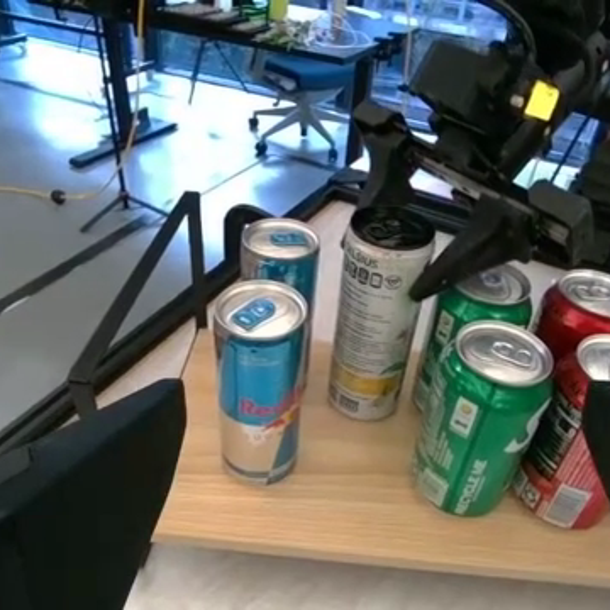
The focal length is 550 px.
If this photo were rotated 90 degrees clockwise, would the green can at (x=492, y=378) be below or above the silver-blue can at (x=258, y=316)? Below.
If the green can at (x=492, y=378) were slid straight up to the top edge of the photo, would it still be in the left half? No.
